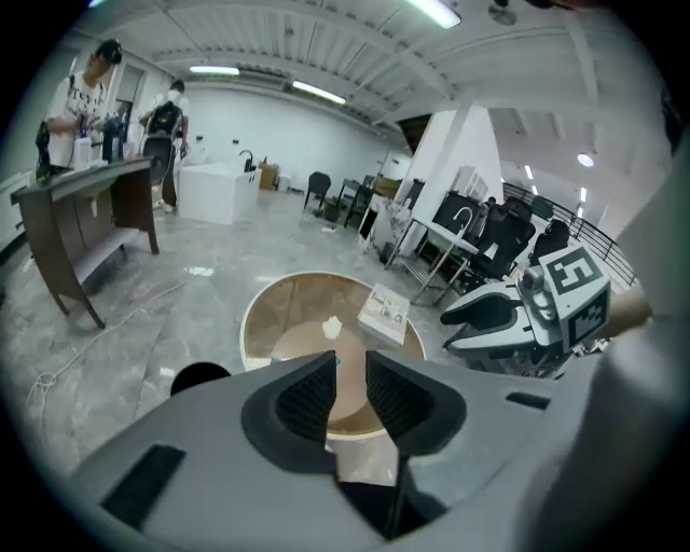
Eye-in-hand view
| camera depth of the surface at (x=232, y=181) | 1.33 m. |
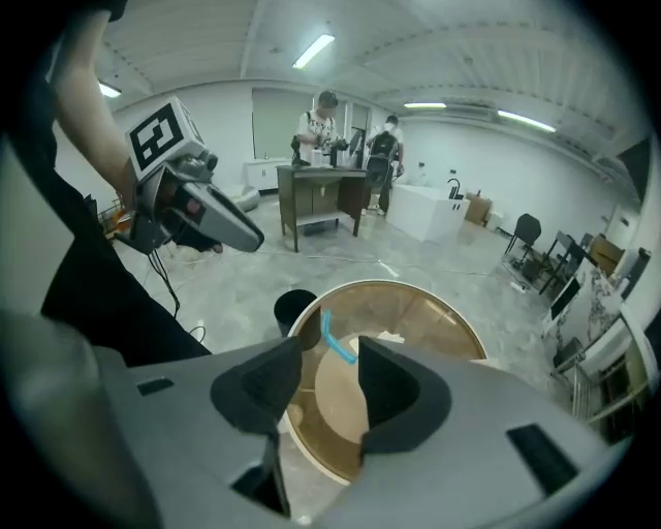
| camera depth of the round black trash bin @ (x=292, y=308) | 0.82 m. |
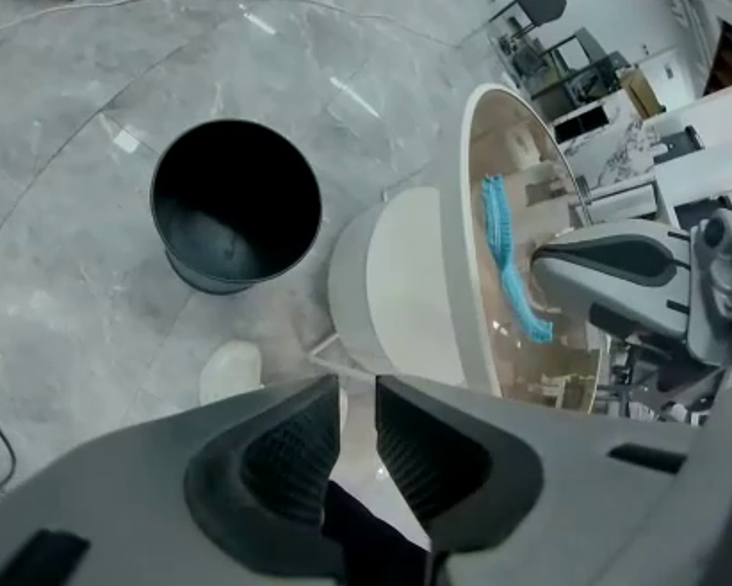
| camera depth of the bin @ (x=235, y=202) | 0.45 m. |
